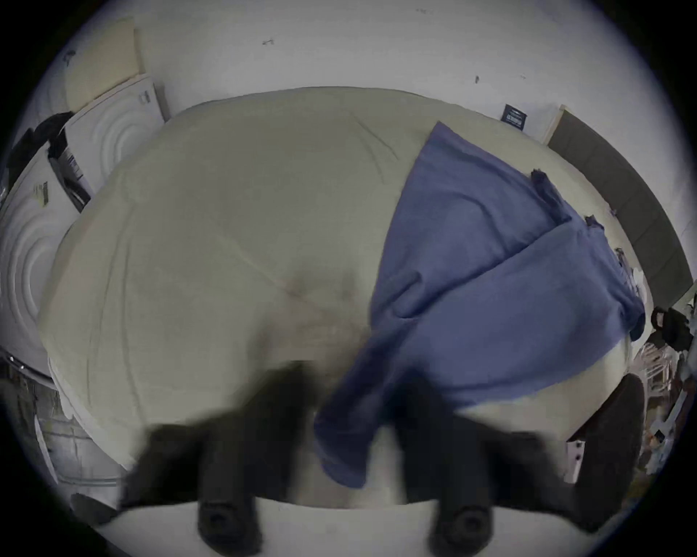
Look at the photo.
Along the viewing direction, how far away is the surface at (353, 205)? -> 18.8 cm.
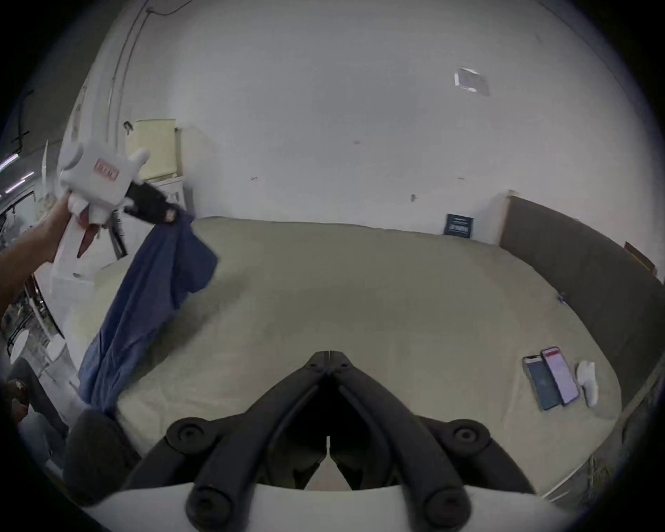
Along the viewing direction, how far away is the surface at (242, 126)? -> 100.0 cm.
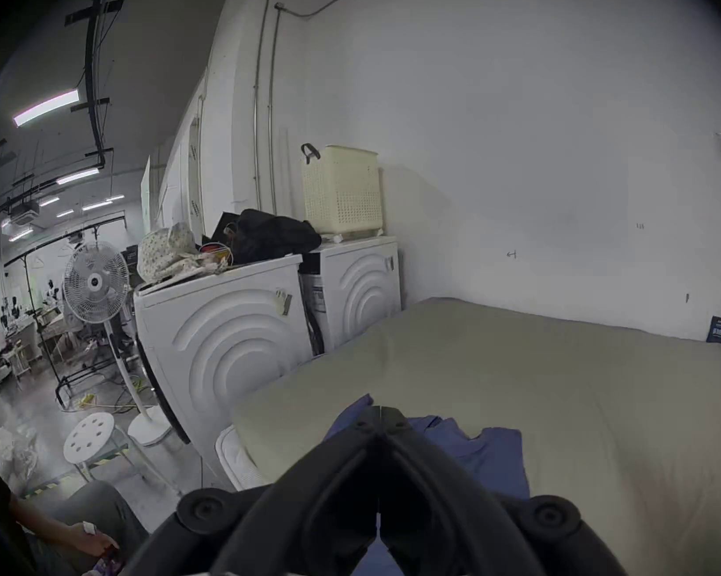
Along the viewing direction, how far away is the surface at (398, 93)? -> 119.4 cm.
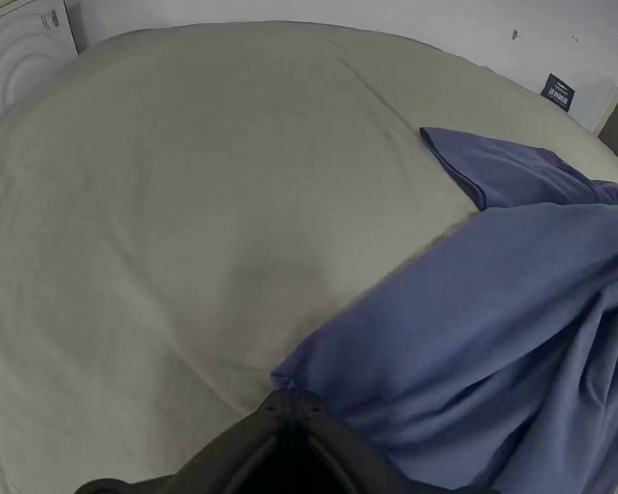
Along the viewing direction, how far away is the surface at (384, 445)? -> 9.8 cm.
